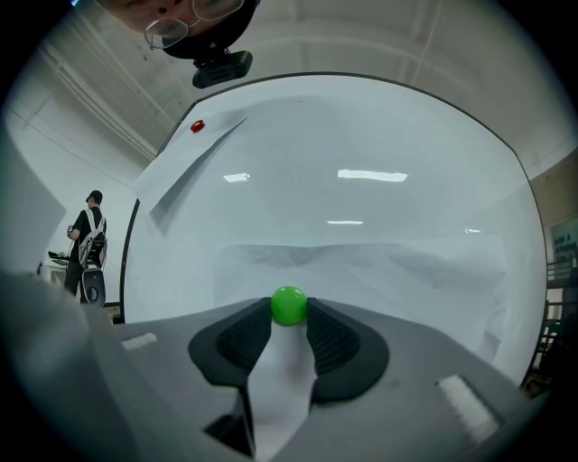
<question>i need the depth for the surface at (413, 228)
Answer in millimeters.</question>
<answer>98 millimeters</answer>
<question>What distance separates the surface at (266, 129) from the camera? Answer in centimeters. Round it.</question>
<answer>16 centimeters</answer>
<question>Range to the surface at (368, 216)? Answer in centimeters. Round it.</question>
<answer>11 centimeters</answer>
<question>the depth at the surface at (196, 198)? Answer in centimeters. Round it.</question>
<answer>15 centimeters</answer>
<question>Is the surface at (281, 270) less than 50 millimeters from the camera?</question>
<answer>no</answer>
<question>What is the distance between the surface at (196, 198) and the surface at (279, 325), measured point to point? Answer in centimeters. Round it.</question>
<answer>17 centimeters</answer>
